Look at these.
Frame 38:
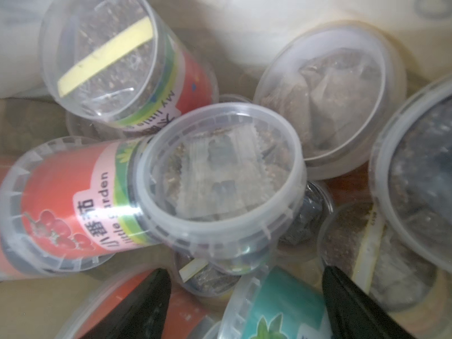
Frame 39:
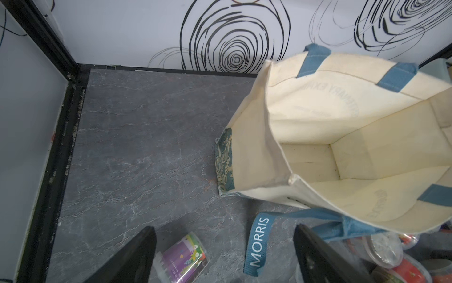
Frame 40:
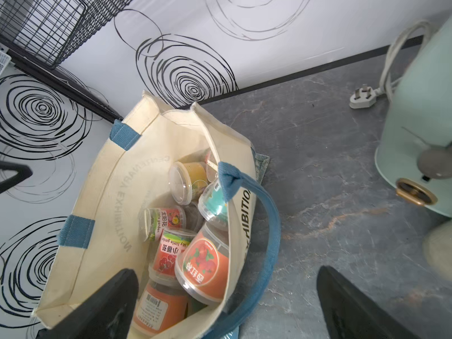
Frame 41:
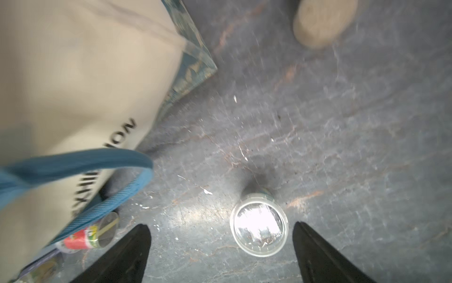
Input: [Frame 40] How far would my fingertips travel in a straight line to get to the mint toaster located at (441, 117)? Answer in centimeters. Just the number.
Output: 19.4
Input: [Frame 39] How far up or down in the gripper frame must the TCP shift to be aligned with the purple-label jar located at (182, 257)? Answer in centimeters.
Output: 15.8 down
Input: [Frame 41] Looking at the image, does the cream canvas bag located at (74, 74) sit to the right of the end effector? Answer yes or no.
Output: no
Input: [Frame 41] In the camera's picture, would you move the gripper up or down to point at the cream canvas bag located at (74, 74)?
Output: up
